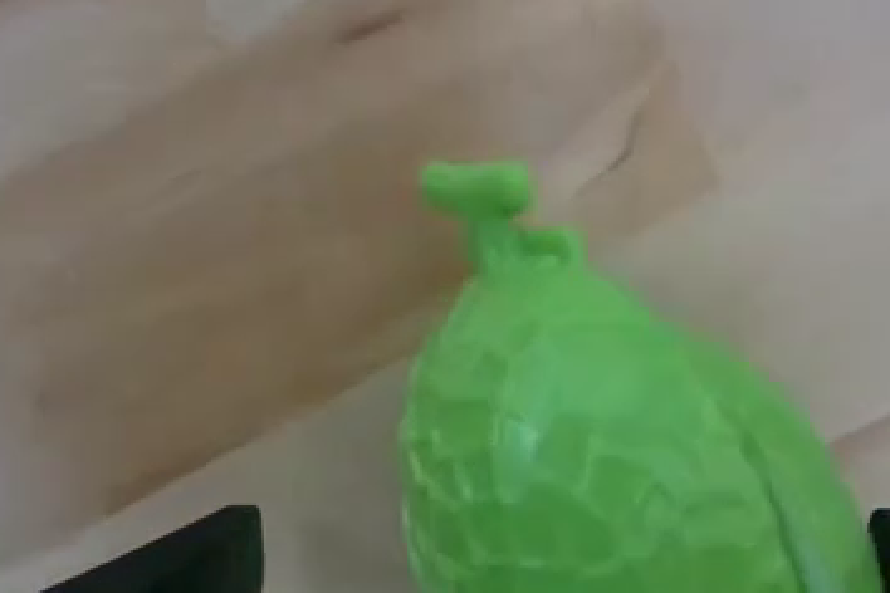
Input: What is the separation between the fingertips and the green bumpy toy fruit in inches? A rough figure will do. Format: JSON
Output: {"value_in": 1}
